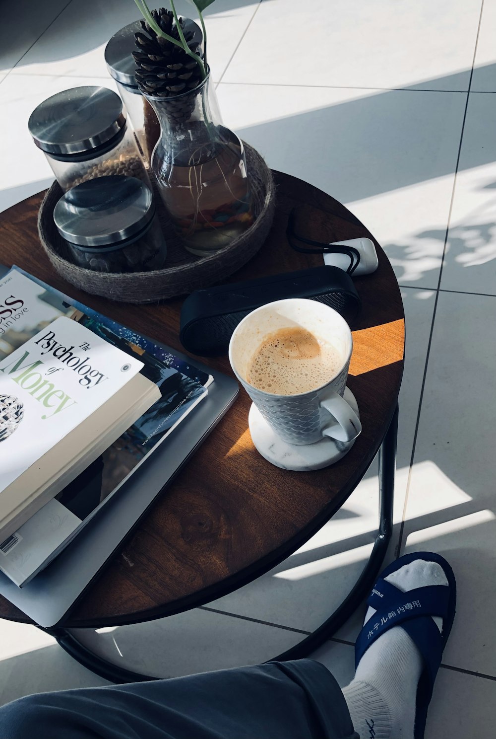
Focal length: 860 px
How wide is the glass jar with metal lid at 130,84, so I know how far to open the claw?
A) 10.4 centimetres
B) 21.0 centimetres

A) 10.4 centimetres

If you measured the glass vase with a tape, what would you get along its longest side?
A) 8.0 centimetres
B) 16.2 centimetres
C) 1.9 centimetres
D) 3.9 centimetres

B) 16.2 centimetres

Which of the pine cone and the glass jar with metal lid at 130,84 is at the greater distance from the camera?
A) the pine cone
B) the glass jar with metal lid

B) the glass jar with metal lid

